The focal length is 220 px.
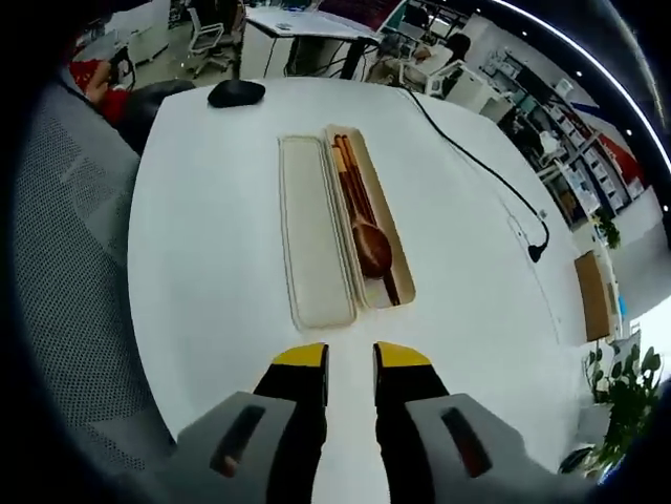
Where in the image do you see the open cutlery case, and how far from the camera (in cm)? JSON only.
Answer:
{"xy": [369, 214], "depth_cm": 23.0}

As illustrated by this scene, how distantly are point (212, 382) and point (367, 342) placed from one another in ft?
0.450

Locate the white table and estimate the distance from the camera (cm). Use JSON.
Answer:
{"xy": [199, 252], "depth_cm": 17.0}

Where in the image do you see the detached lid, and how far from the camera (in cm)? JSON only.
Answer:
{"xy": [315, 232], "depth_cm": 21.4}

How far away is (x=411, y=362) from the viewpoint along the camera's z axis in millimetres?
84

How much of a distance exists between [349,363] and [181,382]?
0.479 ft

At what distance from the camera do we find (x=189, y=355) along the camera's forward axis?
129mm

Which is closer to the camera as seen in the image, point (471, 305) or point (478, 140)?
point (471, 305)

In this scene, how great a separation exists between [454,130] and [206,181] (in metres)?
0.548

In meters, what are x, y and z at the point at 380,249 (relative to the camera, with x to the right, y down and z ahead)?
(0.030, 0.003, 0.200)

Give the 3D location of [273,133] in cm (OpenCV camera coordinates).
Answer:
(-10.0, -15.2, 26.3)

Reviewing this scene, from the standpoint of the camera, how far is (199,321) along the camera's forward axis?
0.145 m

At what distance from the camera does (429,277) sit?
23.0cm

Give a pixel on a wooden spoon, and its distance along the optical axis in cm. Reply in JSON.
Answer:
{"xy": [369, 244], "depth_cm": 19.9}

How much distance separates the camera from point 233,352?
144mm

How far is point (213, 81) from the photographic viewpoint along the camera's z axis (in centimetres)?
152.7

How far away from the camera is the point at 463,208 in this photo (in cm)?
31.0

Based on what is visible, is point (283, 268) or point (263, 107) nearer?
point (283, 268)

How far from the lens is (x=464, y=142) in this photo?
0.449 metres

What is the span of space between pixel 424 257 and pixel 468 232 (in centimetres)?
10.4

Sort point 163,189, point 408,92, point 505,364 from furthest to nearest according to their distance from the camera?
point 408,92
point 505,364
point 163,189
